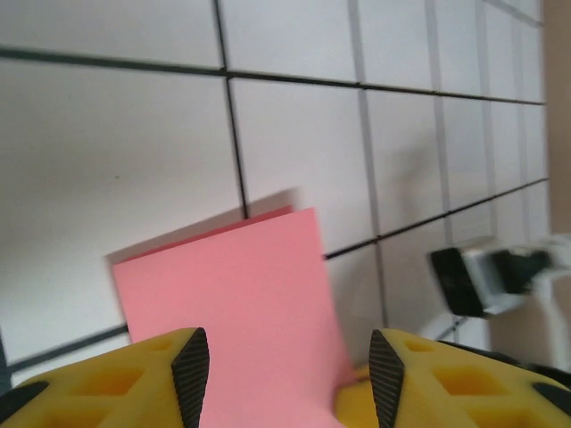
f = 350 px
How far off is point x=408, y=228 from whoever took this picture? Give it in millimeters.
260
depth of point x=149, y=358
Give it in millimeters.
74
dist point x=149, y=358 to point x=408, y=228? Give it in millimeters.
223
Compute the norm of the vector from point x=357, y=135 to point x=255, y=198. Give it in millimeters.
88
